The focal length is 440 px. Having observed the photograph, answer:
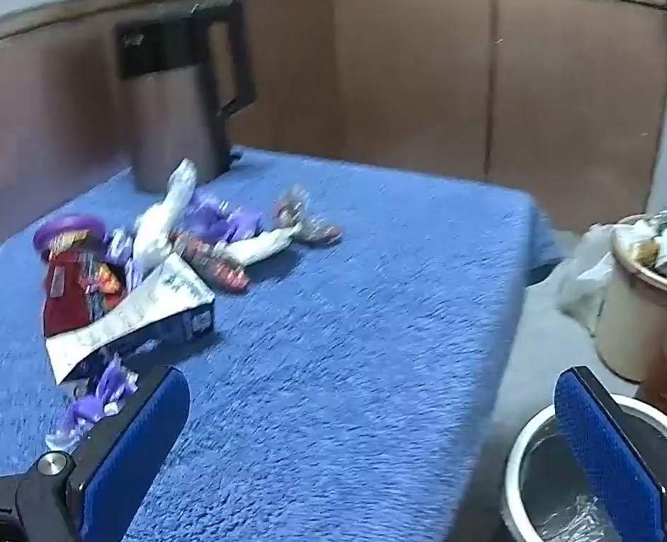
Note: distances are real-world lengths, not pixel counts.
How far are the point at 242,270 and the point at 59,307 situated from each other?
162 millimetres

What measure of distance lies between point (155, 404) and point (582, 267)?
97.5cm

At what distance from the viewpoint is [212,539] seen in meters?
0.187

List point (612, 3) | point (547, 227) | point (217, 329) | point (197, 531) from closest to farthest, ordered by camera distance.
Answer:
point (197, 531), point (217, 329), point (547, 227), point (612, 3)

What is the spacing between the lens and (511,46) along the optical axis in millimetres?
888

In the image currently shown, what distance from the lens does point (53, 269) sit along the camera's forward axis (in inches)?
11.65

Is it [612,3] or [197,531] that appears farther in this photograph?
[612,3]

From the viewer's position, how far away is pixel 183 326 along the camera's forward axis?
0.982ft

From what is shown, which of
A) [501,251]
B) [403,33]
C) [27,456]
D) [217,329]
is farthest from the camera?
[403,33]

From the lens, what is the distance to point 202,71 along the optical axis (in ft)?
1.674

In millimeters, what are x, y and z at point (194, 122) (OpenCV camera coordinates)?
(-186, -191, 531)

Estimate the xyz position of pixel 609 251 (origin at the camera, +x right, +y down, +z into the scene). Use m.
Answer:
(0.581, -0.034, 0.789)

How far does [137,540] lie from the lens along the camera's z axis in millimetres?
184

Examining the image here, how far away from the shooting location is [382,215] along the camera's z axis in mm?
451

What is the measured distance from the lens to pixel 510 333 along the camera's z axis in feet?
1.080

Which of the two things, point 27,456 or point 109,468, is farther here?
point 27,456

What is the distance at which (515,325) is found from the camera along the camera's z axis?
34.9 centimetres

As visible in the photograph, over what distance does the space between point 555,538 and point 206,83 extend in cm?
74.3

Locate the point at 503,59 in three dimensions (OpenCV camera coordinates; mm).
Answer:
(410, -516, 915)

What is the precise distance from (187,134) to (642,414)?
2.243 ft

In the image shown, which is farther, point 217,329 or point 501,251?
point 501,251

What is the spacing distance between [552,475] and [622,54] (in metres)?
0.908

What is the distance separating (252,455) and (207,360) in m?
0.089
